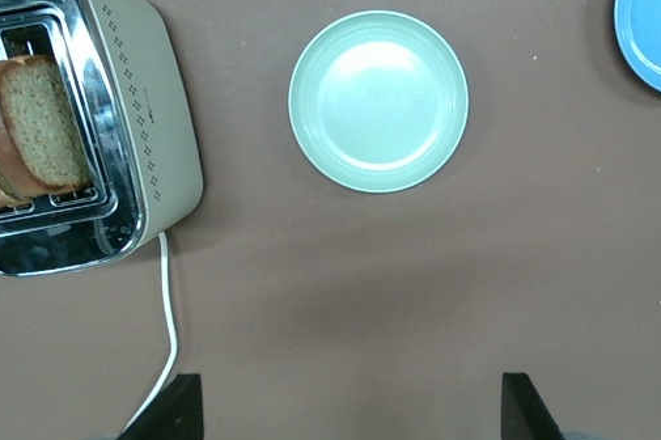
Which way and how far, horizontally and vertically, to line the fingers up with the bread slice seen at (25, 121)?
left: 10.1 inches; up: 3.8 inches
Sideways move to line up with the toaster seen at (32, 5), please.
left: 10.1 inches
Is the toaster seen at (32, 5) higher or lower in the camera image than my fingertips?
higher
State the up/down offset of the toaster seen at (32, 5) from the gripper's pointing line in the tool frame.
up: 7.2 inches
